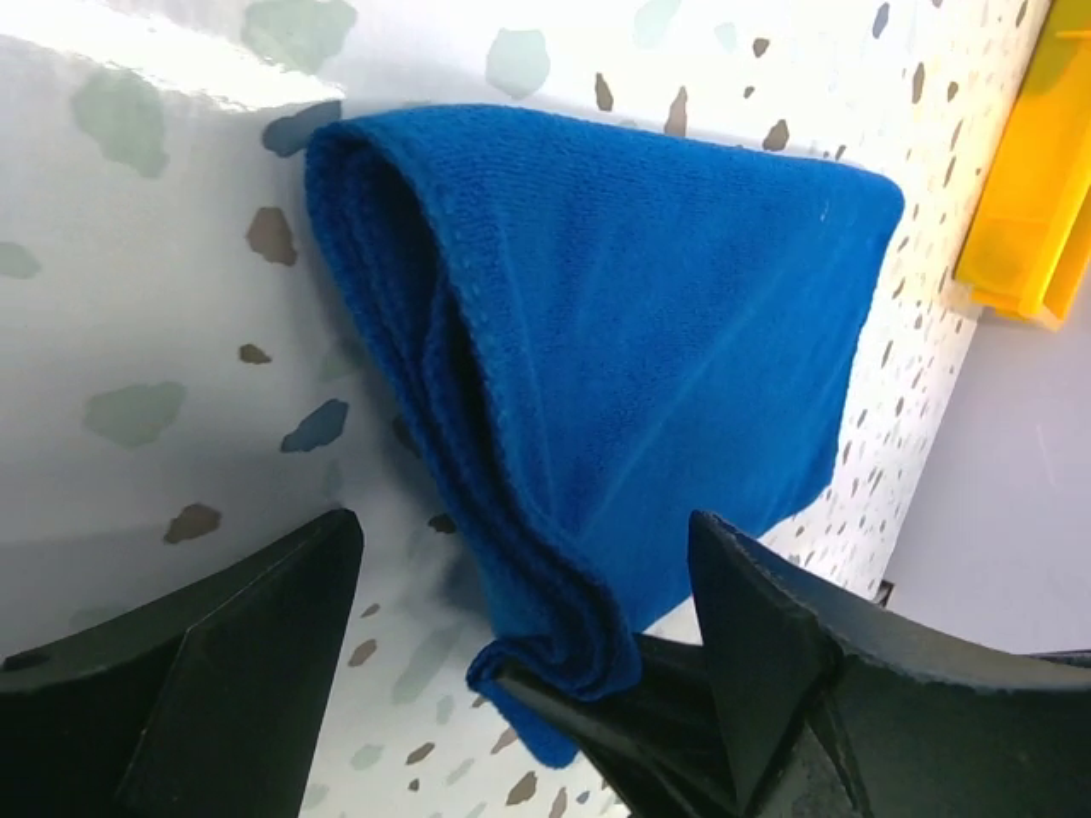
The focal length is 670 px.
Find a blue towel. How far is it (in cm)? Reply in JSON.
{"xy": [607, 316], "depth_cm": 17.2}
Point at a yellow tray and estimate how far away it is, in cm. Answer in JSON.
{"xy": [1028, 242], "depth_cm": 46.9}
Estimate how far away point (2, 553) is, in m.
0.103
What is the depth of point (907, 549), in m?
0.737
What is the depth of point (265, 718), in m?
0.099
